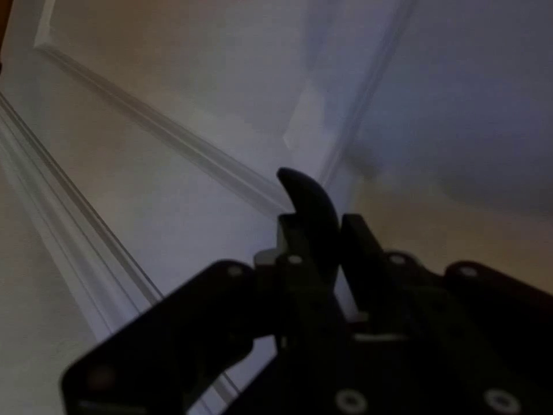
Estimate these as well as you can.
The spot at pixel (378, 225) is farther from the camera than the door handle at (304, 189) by 47 mm.
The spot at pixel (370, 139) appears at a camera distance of 230 mm.
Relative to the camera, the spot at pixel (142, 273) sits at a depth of 353 mm.
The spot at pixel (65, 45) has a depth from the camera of 554 mm.
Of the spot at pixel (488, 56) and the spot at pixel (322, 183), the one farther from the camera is the spot at pixel (322, 183).
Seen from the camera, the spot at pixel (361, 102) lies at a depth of 236 mm.
